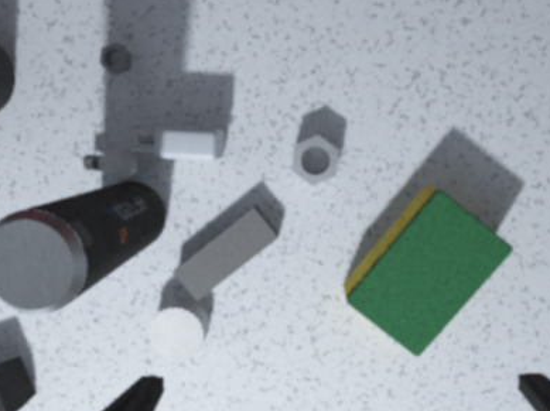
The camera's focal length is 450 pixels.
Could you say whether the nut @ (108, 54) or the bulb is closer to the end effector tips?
bulb

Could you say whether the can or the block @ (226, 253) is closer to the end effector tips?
can

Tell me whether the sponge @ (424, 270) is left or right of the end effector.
right

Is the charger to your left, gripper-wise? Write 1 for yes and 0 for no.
1

